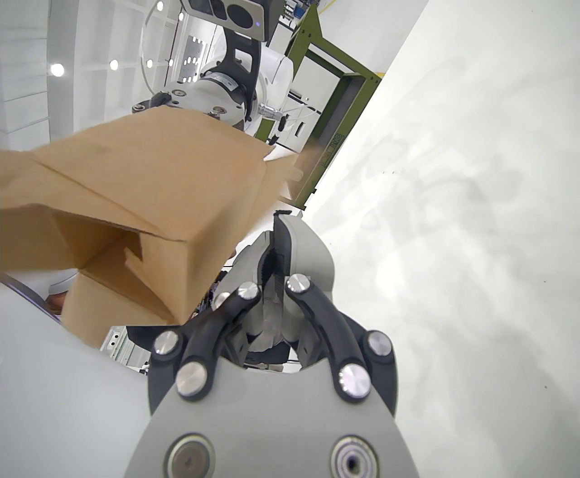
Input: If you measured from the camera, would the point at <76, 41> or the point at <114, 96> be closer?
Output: the point at <76, 41>
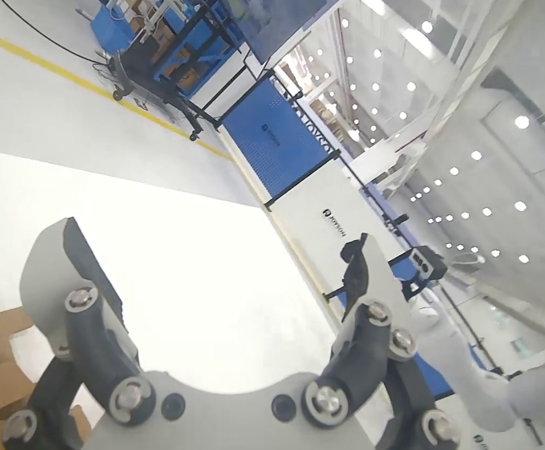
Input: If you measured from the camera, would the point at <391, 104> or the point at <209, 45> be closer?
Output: the point at <209, 45>
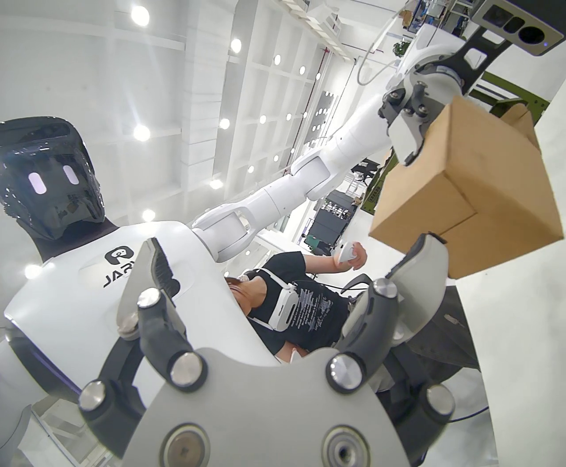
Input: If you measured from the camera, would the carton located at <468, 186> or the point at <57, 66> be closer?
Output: the carton located at <468, 186>
